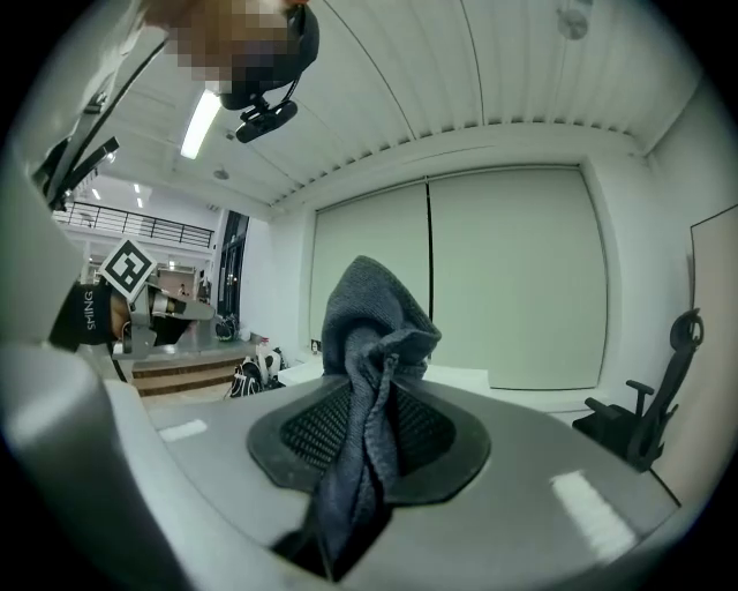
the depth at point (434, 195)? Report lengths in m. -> 1.61 metres
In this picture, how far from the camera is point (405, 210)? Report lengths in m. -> 1.77 metres
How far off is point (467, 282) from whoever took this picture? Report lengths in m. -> 1.42 metres
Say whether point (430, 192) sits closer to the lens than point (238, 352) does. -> yep
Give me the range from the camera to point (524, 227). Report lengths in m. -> 1.18 metres
